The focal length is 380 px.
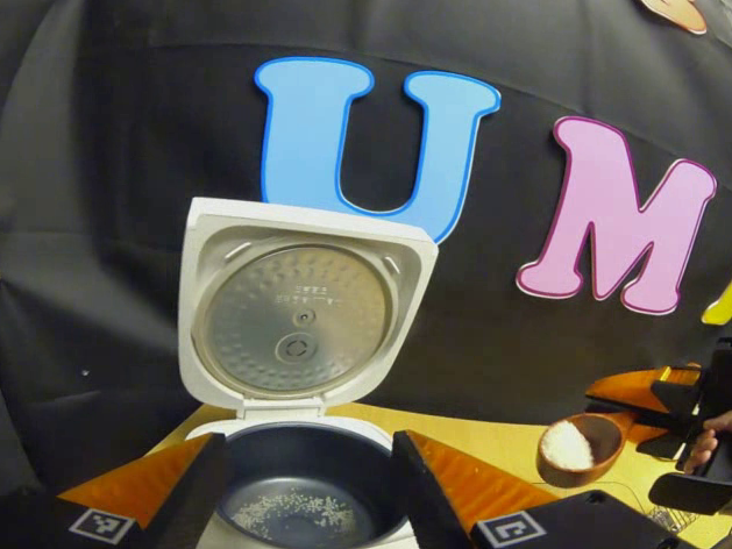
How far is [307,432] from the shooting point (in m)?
0.38

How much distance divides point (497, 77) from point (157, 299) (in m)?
0.69

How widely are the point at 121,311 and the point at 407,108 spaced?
633 mm

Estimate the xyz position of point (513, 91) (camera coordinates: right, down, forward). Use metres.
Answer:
(0.214, -0.282, 0.428)

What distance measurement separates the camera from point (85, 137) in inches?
18.27

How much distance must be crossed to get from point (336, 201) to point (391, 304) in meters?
0.20

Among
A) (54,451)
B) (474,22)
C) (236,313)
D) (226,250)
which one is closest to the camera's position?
(226,250)

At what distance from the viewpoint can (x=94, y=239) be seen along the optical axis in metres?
0.53

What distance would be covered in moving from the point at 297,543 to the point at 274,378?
21.7 cm

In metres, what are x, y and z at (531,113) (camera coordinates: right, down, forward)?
(0.237, -0.248, 0.435)

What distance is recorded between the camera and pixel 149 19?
1.303ft

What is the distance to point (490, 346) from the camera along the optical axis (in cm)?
58.7

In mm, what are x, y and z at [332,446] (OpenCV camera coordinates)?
(-33, 225, 387)

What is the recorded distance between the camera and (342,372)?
0.41m

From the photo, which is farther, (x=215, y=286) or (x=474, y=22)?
(x=474, y=22)

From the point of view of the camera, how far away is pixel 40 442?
456 mm

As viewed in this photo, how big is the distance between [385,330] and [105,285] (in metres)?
0.53

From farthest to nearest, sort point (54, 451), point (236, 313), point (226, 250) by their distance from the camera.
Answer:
point (54, 451) > point (236, 313) > point (226, 250)

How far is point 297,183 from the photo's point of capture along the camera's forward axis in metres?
0.49

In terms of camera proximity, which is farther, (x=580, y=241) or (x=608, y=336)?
(x=608, y=336)

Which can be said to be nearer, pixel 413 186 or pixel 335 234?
pixel 335 234

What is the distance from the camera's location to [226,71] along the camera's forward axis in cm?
44.0

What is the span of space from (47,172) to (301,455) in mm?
655
